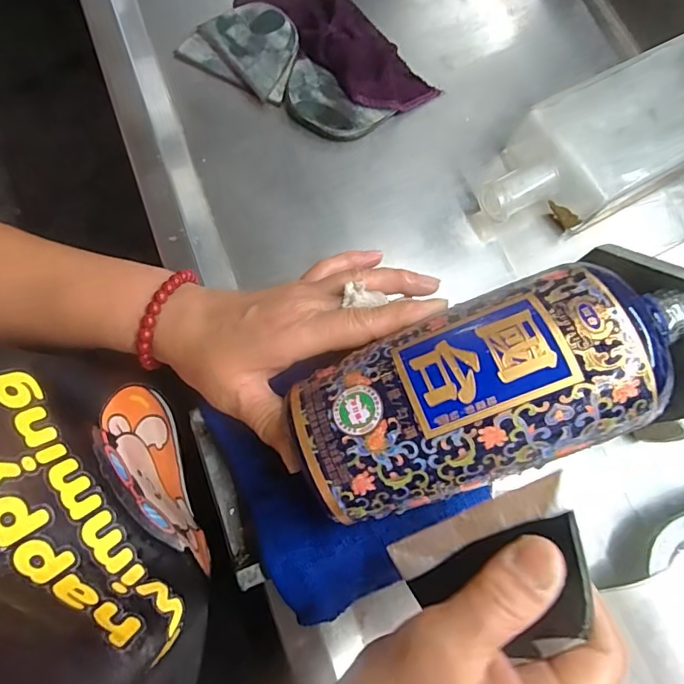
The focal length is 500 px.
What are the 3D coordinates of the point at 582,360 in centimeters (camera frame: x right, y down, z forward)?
(9.8, 0.7, 20.8)

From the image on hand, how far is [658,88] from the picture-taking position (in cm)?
37.0

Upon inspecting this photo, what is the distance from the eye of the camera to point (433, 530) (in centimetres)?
23.7

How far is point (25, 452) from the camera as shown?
0.205 meters

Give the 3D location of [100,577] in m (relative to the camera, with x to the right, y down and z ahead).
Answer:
(-0.098, 0.095, 0.201)

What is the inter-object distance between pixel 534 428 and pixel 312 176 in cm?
25.7

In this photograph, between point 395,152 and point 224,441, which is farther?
point 395,152

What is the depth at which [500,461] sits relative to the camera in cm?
21.9

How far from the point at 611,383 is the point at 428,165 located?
24.8cm

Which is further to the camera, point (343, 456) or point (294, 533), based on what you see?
point (294, 533)

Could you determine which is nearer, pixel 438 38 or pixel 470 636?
pixel 470 636

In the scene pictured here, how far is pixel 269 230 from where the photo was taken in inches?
14.51

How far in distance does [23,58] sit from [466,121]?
3.999ft

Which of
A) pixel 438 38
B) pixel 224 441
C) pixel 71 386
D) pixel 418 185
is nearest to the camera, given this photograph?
pixel 71 386

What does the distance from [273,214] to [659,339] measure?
25.7 centimetres

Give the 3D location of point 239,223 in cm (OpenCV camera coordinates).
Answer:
(-7.6, -8.9, 36.7)

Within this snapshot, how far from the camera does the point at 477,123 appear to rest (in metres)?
0.413

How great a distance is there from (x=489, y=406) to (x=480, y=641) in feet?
0.284

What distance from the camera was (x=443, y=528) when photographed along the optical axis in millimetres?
234

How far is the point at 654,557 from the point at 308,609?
20.3 centimetres

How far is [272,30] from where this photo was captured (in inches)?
15.40

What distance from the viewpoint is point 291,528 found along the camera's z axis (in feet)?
0.889

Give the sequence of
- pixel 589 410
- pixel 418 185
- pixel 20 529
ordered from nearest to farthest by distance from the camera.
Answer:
1. pixel 20 529
2. pixel 589 410
3. pixel 418 185
